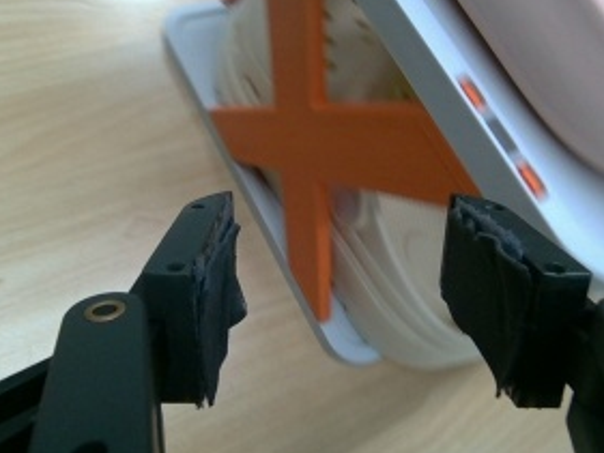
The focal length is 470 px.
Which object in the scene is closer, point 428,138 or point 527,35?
point 527,35

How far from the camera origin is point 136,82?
29.2 centimetres

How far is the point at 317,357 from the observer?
258 millimetres

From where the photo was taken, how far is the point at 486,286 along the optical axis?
0.293 feet

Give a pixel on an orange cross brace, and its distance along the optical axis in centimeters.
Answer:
[319, 136], 18.6 centimeters

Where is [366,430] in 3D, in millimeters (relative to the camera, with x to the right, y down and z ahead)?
(34, 109, 250)

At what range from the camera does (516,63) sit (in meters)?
0.121

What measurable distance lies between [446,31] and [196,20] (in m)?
0.231

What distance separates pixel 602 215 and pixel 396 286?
0.109 m

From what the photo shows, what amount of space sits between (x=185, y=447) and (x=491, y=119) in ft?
0.652

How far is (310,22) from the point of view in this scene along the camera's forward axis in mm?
164

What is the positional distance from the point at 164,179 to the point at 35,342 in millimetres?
109

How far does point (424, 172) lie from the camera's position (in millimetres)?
144

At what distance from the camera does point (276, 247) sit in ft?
0.876

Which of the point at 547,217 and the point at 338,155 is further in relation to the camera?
the point at 338,155

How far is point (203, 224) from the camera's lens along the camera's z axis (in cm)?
9.2

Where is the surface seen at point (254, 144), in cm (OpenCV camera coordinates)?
(-2.4, -4.2, 24.1)

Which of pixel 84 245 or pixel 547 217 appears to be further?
pixel 84 245
